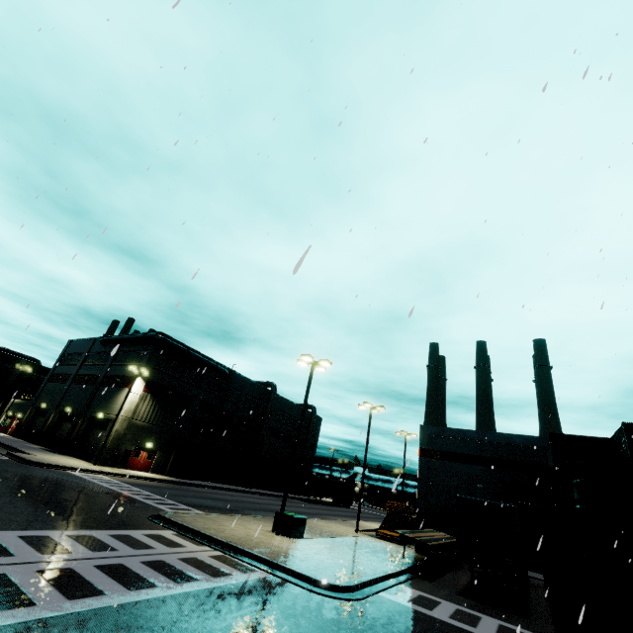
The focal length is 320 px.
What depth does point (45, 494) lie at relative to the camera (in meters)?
15.7

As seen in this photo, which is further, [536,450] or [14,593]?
[536,450]

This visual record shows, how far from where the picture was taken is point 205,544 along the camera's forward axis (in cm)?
1295

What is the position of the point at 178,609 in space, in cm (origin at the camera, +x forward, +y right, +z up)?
(726, -317, -673)

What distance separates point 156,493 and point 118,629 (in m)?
21.4

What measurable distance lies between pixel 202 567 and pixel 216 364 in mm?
34500

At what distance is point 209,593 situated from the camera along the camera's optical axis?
847 cm

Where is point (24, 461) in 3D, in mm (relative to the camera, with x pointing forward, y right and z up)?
(24312, -22451, -11131)

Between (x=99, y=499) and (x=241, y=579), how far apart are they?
1179cm

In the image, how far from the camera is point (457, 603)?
12805mm

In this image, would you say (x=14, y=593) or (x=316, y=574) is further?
(x=316, y=574)

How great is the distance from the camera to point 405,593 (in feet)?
40.9

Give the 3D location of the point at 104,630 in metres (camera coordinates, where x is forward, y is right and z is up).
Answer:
(5.88, -3.94, -5.84)

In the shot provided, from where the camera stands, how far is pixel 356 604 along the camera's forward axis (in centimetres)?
1011

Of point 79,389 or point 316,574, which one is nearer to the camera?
point 316,574

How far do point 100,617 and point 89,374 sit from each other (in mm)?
44370

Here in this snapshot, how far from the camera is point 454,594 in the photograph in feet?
46.2

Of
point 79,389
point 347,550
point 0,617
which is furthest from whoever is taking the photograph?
point 79,389

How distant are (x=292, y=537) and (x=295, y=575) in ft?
20.8

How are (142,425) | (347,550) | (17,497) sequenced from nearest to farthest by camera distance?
(17,497) < (347,550) < (142,425)

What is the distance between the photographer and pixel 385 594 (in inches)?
464

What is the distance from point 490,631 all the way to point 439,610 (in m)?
1.62

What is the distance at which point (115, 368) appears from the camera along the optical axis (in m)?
39.6
